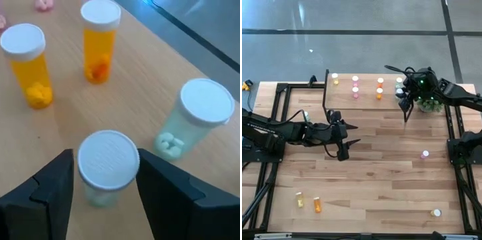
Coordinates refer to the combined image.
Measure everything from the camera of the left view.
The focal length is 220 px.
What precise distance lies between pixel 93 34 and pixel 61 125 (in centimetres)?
7.1

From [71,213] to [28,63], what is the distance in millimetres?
99

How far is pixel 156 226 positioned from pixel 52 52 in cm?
17.8

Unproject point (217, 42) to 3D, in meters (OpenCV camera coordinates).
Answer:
(0.722, -0.584, 1.751)

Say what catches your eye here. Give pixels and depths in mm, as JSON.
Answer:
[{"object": "white cap", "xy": [108, 157], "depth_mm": 90}]

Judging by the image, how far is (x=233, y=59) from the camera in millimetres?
1679

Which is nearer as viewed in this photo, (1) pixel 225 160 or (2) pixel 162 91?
(1) pixel 225 160

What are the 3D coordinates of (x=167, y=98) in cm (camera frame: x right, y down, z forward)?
(4.0, -1.9, 19.2)

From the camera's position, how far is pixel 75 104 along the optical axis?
177 millimetres

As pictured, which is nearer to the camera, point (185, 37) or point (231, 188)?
point (231, 188)

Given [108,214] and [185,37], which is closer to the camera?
[108,214]

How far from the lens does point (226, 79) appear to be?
5.156 ft

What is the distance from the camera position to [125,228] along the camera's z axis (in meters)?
0.136

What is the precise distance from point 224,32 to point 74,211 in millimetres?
2033

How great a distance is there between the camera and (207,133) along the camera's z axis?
4.66 inches

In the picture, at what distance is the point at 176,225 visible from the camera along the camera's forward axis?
2.78 inches

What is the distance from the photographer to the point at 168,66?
21.1 centimetres

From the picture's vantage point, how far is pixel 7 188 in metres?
0.134
